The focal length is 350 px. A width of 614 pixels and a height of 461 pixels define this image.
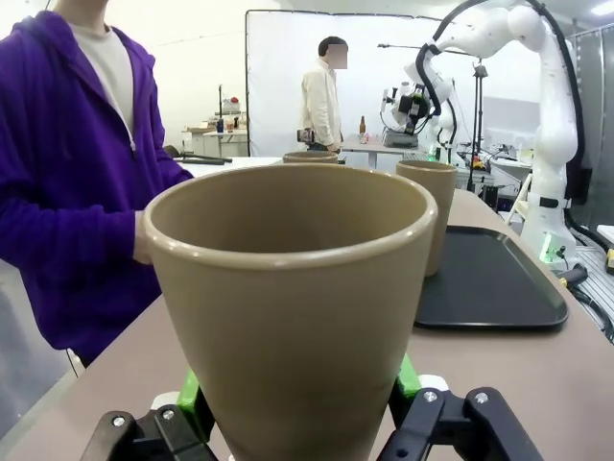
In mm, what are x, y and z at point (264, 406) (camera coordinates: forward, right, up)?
(78, -9, -41)

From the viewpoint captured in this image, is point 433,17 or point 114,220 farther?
point 433,17

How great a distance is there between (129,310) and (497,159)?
95.49 inches

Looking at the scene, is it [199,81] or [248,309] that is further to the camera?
[199,81]

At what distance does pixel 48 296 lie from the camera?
0.473 m

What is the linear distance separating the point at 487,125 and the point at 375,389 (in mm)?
2686

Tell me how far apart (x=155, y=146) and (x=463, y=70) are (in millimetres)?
3139

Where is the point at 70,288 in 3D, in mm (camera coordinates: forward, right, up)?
(483, -381, -84)

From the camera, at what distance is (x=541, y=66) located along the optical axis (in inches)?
27.34

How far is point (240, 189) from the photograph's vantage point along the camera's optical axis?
0.117 m

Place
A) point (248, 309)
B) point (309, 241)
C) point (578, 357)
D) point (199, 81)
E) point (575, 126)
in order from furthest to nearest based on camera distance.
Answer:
point (199, 81), point (575, 126), point (578, 357), point (309, 241), point (248, 309)

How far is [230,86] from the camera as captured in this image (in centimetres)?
461.5

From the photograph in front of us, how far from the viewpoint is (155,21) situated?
4418mm

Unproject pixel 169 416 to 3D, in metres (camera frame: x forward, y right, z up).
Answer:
(0.088, -0.039, -0.053)

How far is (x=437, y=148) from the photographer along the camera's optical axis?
7.899 feet

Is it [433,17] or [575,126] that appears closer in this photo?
[575,126]

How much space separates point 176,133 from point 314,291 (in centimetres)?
554.5

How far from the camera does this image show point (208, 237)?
0.364 feet

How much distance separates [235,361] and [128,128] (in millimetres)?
596

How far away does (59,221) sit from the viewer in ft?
1.397

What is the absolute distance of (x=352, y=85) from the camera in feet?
10.457

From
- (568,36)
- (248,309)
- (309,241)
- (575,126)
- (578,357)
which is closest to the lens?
(248,309)

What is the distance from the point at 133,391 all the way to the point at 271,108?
3381 mm
